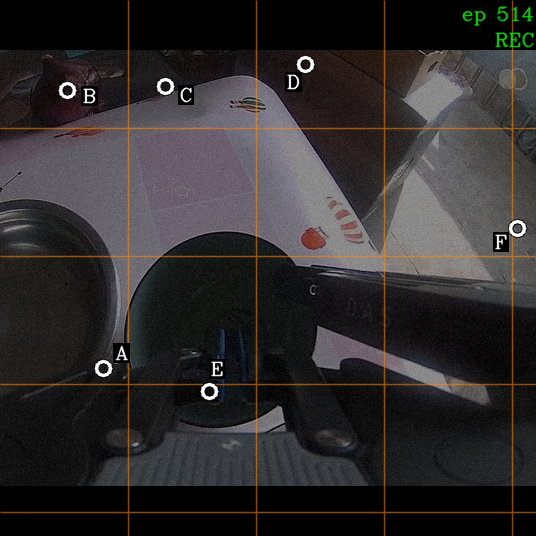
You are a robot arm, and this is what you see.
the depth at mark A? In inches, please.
3.3 in
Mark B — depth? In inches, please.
12.5 in
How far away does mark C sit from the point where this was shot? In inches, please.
17.3 in
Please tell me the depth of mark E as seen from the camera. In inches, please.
3.8 in
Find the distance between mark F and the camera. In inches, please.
45.9 in
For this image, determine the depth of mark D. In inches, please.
28.5 in
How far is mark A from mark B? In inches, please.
14.7 in
